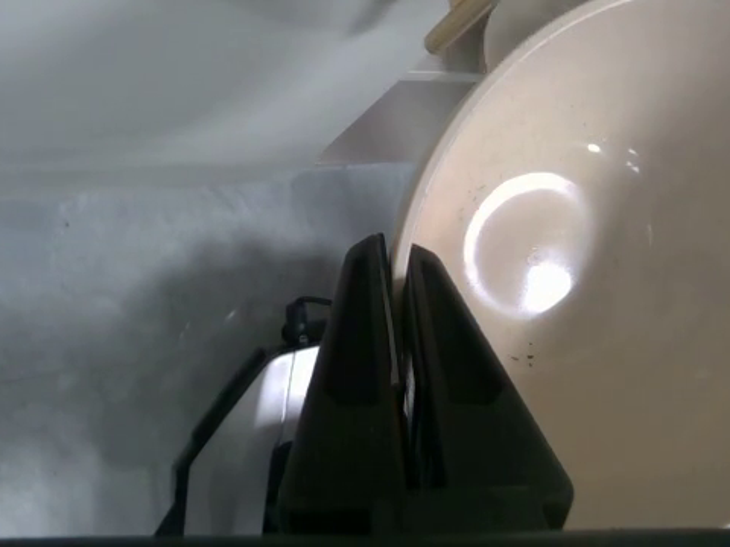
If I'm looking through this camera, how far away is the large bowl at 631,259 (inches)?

I'd say 7.8 in.

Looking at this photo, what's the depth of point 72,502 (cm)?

65.7 cm or so.

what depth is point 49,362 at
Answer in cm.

The camera is 64.7 cm from point 49,362.

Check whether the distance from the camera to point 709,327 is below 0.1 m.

No

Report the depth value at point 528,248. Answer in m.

It's roughly 0.196 m from the lens.

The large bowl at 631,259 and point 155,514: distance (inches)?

approx 29.0 in

